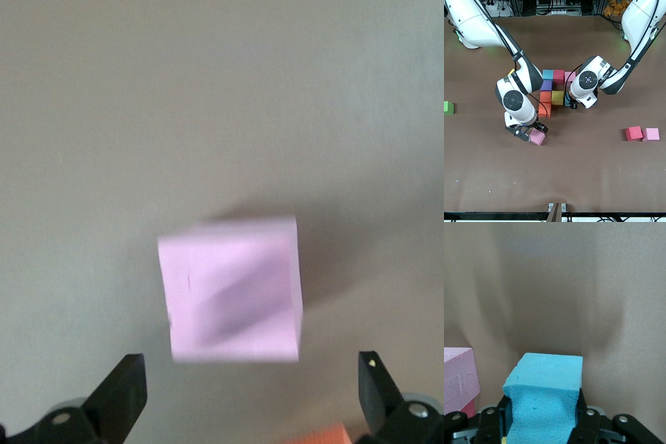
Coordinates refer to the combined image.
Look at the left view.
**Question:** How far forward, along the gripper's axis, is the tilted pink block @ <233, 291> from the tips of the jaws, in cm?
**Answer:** 1.0 centimeters

